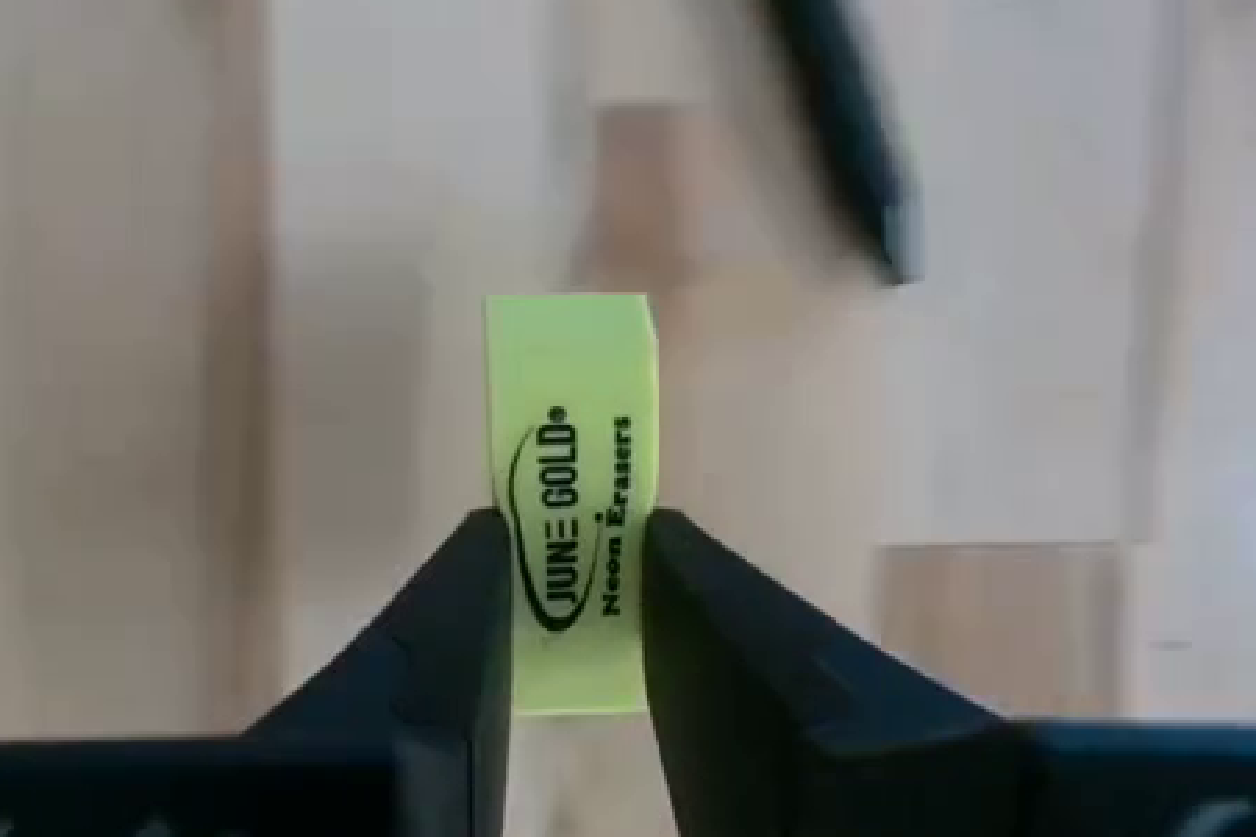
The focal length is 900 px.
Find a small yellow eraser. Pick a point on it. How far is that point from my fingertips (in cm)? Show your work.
Where the fingertips would meet: pixel (585, 553), depth ≈ 10.9 cm
Small yellow eraser: pixel (571, 340), depth ≈ 10.0 cm
Forward = object depth - fingertip depth = 10.0 - 10.9 = -0.9 cm
Right of the fingertips ≈ -0.2 cm
Down from the fingertips ≈ -2.5 cm
Distance = √(forward² + right² + down²) = √((-0.9)² + (-0.2)² + (-2.5)²) = 2.7 cm
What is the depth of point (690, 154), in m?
0.124
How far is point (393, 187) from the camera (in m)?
0.122
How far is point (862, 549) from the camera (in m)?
0.132
